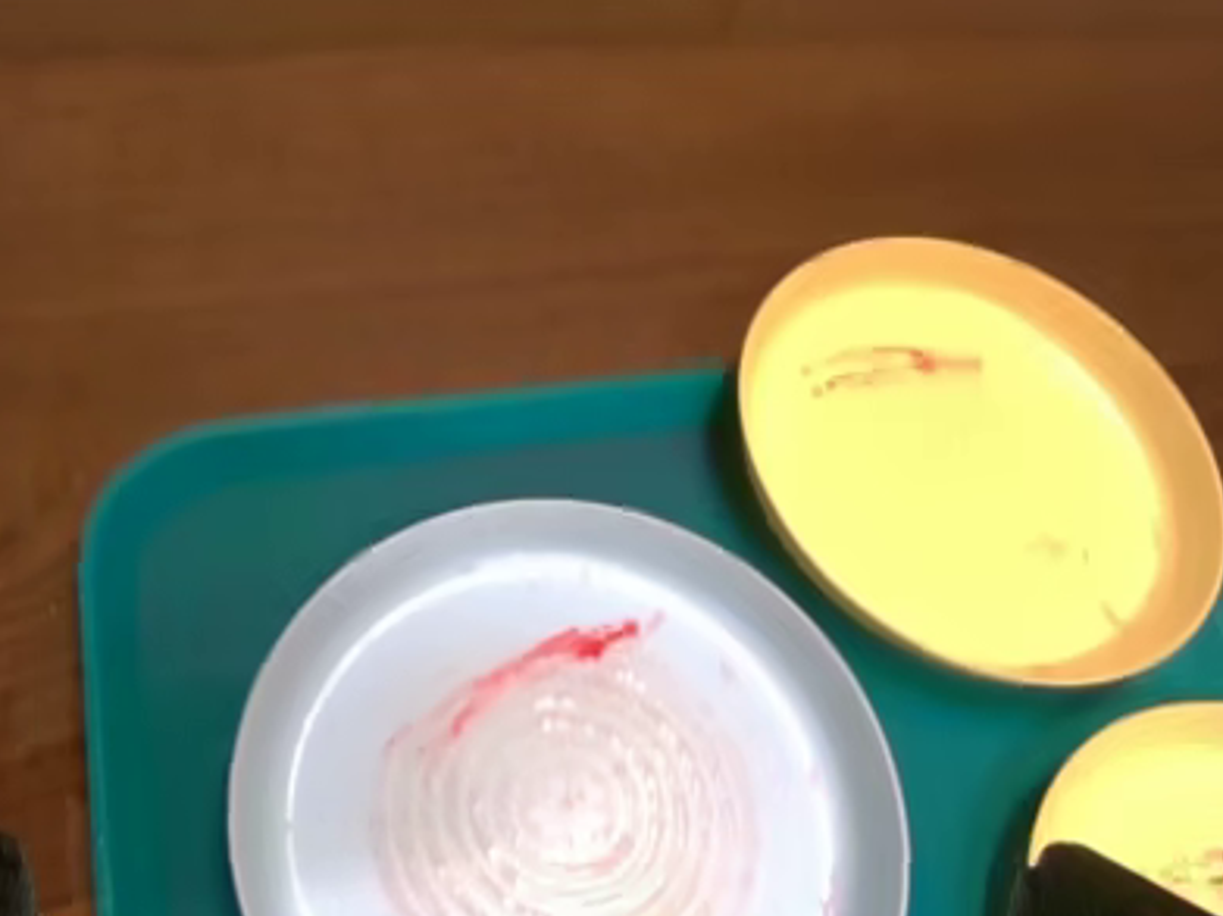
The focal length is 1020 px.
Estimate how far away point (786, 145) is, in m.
0.492
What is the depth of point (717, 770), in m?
0.303
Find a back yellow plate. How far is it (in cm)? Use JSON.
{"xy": [983, 467], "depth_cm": 38.1}
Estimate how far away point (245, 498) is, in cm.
33.1
